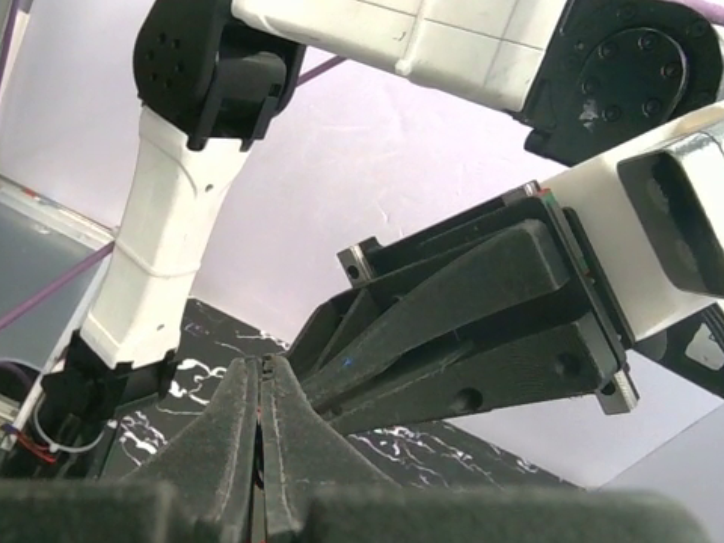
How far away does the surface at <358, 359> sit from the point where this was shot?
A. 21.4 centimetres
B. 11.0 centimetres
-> A. 21.4 centimetres
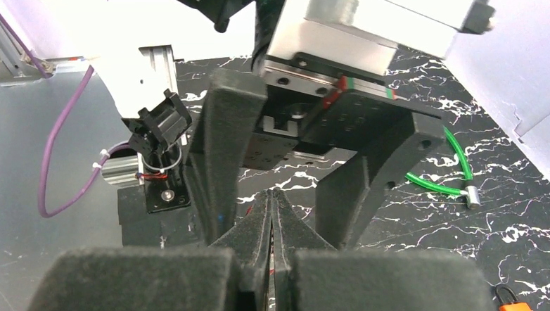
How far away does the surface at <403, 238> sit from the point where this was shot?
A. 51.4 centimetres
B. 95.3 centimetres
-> A. 51.4 centimetres
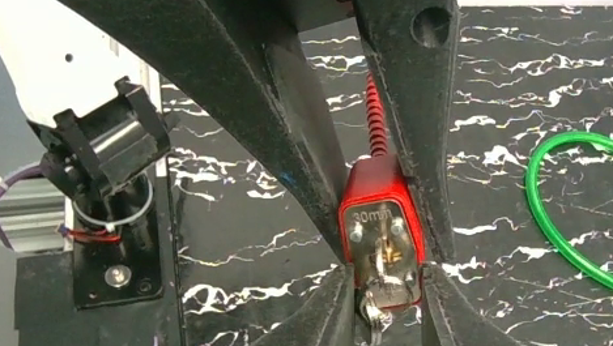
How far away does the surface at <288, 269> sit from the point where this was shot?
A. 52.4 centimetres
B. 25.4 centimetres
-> A. 52.4 centimetres
